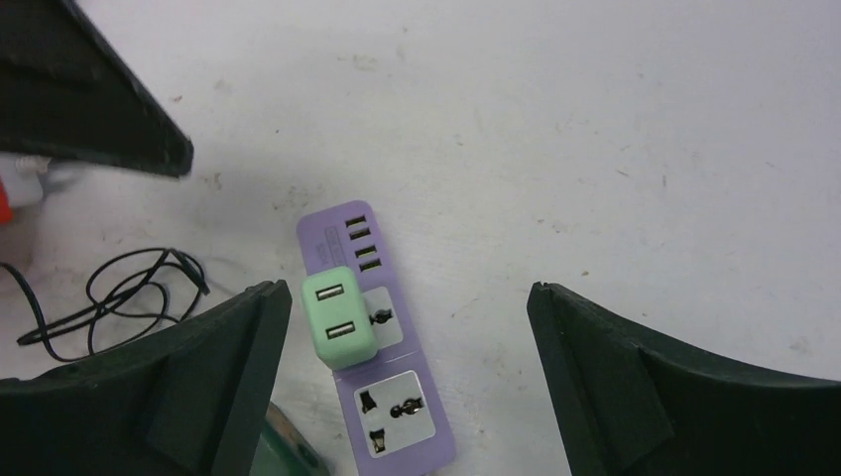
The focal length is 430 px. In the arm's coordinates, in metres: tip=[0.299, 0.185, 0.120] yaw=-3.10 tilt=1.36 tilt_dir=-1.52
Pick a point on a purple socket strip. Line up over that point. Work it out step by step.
Purple socket strip: pixel (328, 227)
Going straight down, the gripper lands at: (414, 350)
Gap right in the image: about -0.052 m
Gap up in the image: about 0.074 m
Image right, in the arm's axes = (cos(yaw), sin(yaw)) = (cos(-3.10), sin(-3.10)) = (-0.999, -0.042)
Image up, in the arm's axes = (-sin(yaw), cos(yaw)) = (0.042, -0.999)
Move = gap right * image right + gap up * image up = -0.052 * (-0.999, -0.042) + 0.074 * (0.042, -0.999) = (0.055, -0.072) m
Goal = tip + move = (0.299, 0.185) + (0.055, -0.072) = (0.354, 0.113) m
Length of the move = sqrt(0.055^2 + (-0.072)^2) = 0.091 m
Already lined up (within 0.02 m)? 0.091 >= 0.02, so no
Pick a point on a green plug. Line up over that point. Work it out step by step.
Green plug: pixel (345, 344)
Going straight down, the gripper lands at: (414, 350)
Gap right in the image: about -0.028 m
Gap up in the image: about -0.008 m
Image right, in the arm's axes = (cos(yaw), sin(yaw)) = (cos(-3.10), sin(-3.10)) = (-0.999, -0.042)
Image up, in the arm's axes = (-sin(yaw), cos(yaw)) = (0.042, -0.999)
Move = gap right * image right + gap up * image up = -0.028 * (-0.999, -0.042) + (-0.008) * (0.042, -0.999) = (0.028, 0.009) m
Goal = tip + move = (0.299, 0.185) + (0.028, 0.009) = (0.327, 0.194) m
Length of the move = sqrt(0.028^2 + 0.009^2) = 0.029 m
Already lined up (within 0.02 m)? 0.029 >= 0.02, so no
